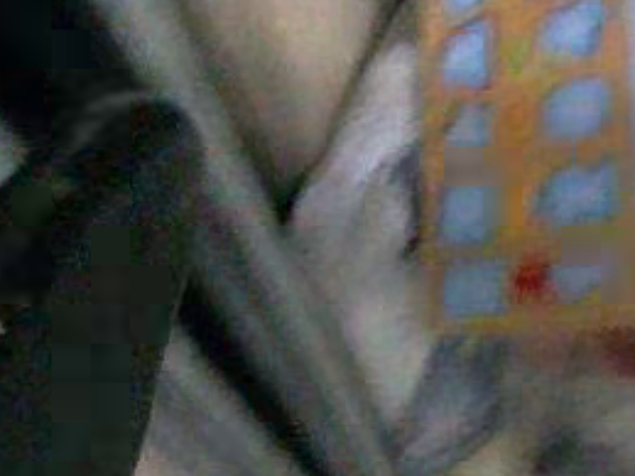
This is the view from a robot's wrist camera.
the point at (153, 339) camera depth: 4 inches.
estimated 3D distance, the point at (87, 322) to the point at (574, 472): 23 inches.
closer to viewer the point at (574, 472) vs the point at (87, 322): The point at (87, 322).
